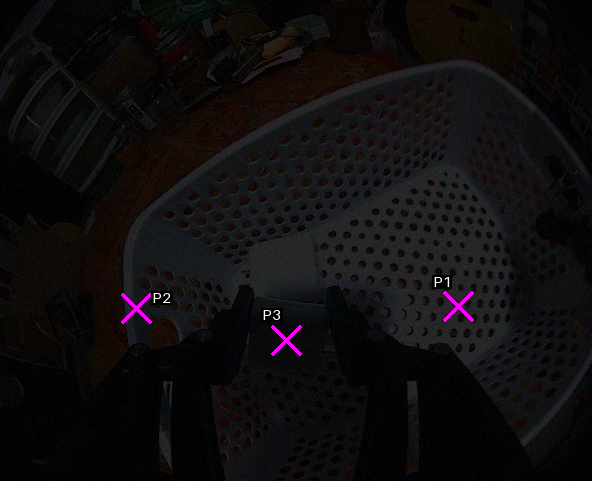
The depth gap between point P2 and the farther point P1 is 35 mm.
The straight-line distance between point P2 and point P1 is 236 mm.
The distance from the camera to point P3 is 111 mm.
